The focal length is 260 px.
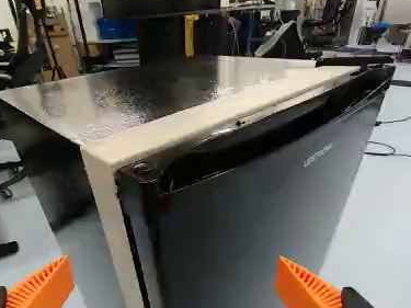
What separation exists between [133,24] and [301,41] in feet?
9.81

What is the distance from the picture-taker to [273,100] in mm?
289

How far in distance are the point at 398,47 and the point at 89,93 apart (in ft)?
24.30

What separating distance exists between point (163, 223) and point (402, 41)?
24.900ft

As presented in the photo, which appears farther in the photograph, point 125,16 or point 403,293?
point 125,16

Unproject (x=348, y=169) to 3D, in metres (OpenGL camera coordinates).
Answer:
(0.230, -0.029, -0.454)

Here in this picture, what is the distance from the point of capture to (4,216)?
4.458 feet

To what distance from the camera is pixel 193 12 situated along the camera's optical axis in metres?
3.90

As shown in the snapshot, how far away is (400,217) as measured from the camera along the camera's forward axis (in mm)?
1398

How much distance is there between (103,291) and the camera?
362 mm

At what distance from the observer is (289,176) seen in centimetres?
28.0

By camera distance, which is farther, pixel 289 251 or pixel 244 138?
pixel 289 251

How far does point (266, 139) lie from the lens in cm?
25.4

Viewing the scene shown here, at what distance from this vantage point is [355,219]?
1368 millimetres

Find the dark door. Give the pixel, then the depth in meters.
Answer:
[252, 227], 0.259 meters

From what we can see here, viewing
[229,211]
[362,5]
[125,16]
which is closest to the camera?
[229,211]

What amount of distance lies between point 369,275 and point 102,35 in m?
4.97

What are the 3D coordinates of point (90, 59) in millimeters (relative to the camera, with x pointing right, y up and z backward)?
(-1974, 1581, -4657)
